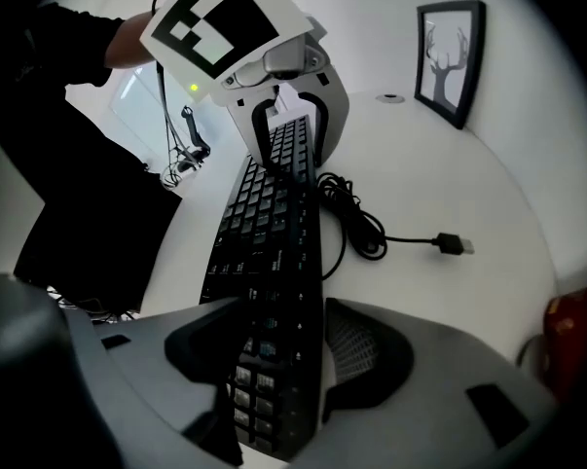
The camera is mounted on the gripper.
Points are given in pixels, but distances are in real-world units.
How far apart, point to point, are point 424,232 and point 411,262? That's roughly 3.2 cm.
camera to point 284,234 distance pls Around 11.6 cm.
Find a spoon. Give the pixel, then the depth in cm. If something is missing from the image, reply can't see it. can't see it
is there a keyboard here
Answer yes or no. yes
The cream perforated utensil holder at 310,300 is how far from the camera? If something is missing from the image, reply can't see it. can't see it
